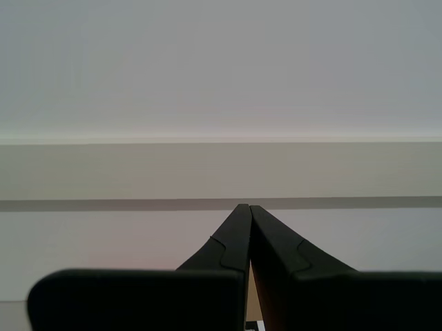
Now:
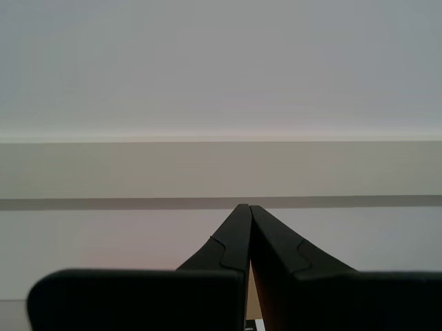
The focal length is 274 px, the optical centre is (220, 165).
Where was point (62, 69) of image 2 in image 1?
out of view
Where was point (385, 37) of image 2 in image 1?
out of view
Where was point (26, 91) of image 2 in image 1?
out of view
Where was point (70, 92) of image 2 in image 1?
out of view
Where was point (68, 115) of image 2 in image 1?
out of view
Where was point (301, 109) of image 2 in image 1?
out of view
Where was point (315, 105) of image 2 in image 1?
out of view
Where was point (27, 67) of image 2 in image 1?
out of view
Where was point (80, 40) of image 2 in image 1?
out of view
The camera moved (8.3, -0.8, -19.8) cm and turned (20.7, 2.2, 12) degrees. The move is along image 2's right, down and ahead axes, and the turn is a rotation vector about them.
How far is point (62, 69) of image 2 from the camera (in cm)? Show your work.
Same point in image 1: out of view, so can't triangulate
Estimated depth ≈ 29.0 cm
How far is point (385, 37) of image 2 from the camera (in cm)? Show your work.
Same point in image 1: out of view, so can't triangulate
Estimated depth ≈ 29.3 cm
